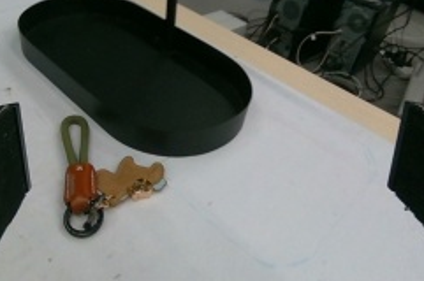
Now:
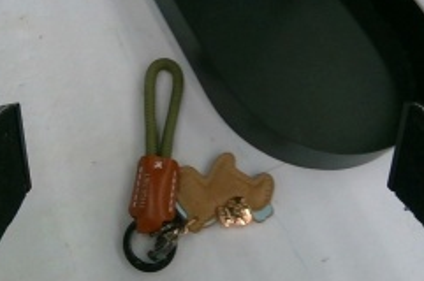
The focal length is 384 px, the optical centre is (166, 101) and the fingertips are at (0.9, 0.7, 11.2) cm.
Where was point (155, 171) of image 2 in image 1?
[78, 172]
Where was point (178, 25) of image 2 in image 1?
[81, 95]
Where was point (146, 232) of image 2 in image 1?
[80, 213]
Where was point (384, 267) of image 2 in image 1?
[251, 198]
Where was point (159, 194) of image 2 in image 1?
[83, 185]
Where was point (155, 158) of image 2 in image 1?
[76, 165]
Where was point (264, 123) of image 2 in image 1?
[151, 129]
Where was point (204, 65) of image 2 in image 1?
[102, 114]
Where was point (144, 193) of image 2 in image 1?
[73, 186]
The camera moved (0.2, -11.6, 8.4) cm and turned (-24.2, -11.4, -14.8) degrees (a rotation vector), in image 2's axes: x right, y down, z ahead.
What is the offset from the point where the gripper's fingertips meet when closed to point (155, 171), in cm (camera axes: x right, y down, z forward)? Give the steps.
Match in image 1: (78, 172)
Lens distortion: small
Without the rotation = (78, 172) rotated by (24.2, 11.4, 14.8) degrees = (161, -6)
Shift in y = -6 - 171 = -177 px
Pixels from centre = -6 - 101 = -107 px
Depth = (focal length * move down - pixels from centre * move ahead) / shift = (384 * (-11.6) - (-107) * 8.4) / (-177) = (-4454.4 - (-898.8)) / (-177) = -3555.6 / (-177) = 20.1 cm
Right of the camera = (x - centre x) * depth / focal length = (155 - 166) * 20.1 / 384 = -0.6 cm
Down from the camera = (y - centre y) * depth / focal length = (171 - 101) * 20.1 / 384 = 3.7 cm
From the fingertips = (right, down, depth) - fingertips = (-0.6, 3.7, 20.1) - (0.9, 0.7, 11.2) = (-1.5, 3.0, 8.9) cm
Would closing now pinch that exact spot? no
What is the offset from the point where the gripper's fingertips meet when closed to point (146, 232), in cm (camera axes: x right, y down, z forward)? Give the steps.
Match in image 1: (80, 213)
Lens distortion: small
Without the rotation = (80, 213) rotated by (24.2, 11.4, 14.8) degrees = (155, 33)
Shift in y = 33 - 232 = -199 px
Pixels from centre = 33 - 101 = -68 px
Depth = (focal length * move down - pixels from centre * move ahead) / shift = (384 * (-11.6) - (-68) * 8.4) / (-199) = (-4454.4 - (-571.2)) / (-199) = -3883.2 / (-199) = 19.5 cm
Right of the camera = (x - centre x) * depth / focal length = (146 - 166) * 19.5 / 384 = -1.0 cm
Down from the camera = (y - centre y) * depth / focal length = (232 - 101) * 19.5 / 384 = 6.7 cm
From the fingertips = (right, down, depth) - fingertips = (-1.0, 6.7, 19.5) - (0.9, 0.7, 11.2) = (-1.9, 6.0, 8.3) cm
Would closing now pinch that exact spot? no
